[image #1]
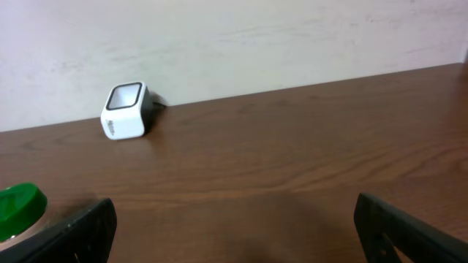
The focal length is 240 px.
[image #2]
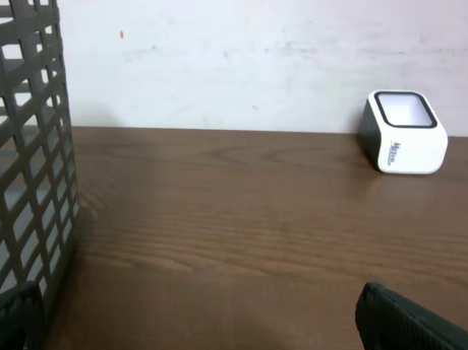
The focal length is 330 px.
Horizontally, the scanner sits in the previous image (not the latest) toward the left.
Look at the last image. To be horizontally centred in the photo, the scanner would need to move left.
